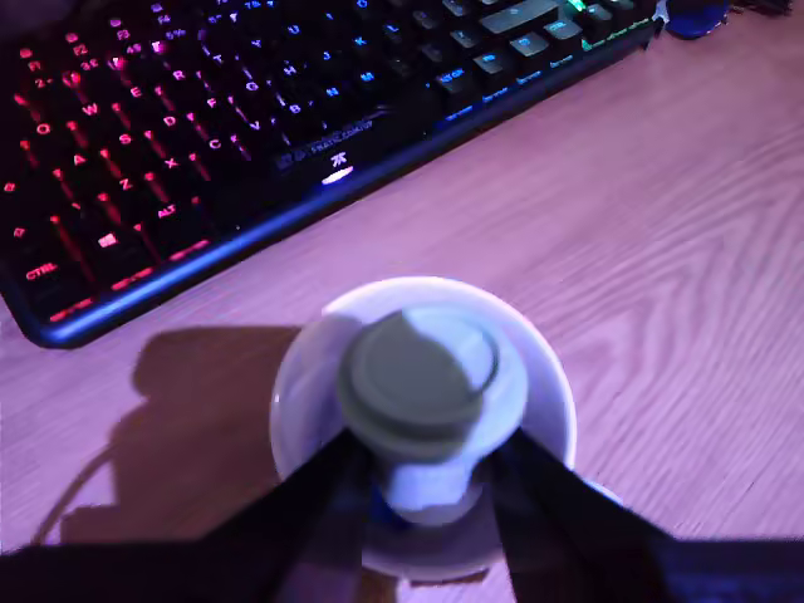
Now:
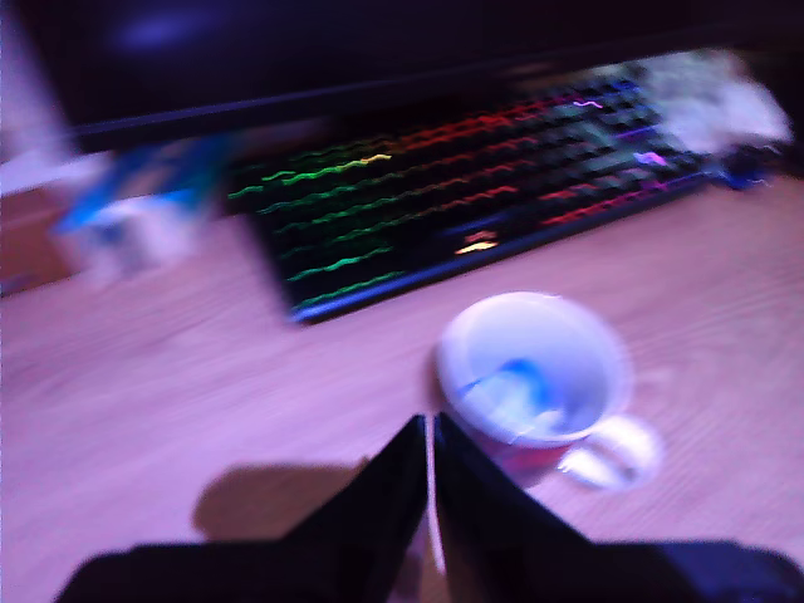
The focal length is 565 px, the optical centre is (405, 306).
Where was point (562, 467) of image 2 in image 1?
hidden
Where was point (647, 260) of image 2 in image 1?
[582, 159]
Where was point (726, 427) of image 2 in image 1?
[709, 395]
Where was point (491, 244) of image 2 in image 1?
[356, 170]
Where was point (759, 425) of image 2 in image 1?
[750, 382]
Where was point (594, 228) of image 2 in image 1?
[507, 120]
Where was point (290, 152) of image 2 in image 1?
[7, 58]
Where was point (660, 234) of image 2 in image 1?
[595, 117]
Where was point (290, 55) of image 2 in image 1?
out of view
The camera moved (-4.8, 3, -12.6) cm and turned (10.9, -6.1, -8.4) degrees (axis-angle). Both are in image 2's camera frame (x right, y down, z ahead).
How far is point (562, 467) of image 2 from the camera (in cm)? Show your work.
Same point in image 1: hidden, so can't triangulate
Depth by eye: about 30.8 cm
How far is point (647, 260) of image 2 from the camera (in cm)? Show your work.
Same point in image 1: (582, 159)
Lens distortion: small
Corrected for the turn = (582, 159) rotated by (-10.9, 6.1, 8.4) degrees = (657, 298)
Disparity in y = 298 - 260 = 38 px
Pixels from centre = 298 - 306 = -8 px
Depth = (focal length * move down - pixels from centre * move ahead) / disparity = (565 * 3 - (-8) * (-12.6)) / 38 = (1695 - 100.8) / 38 = 1594.2 / 38 = 42.0 cm
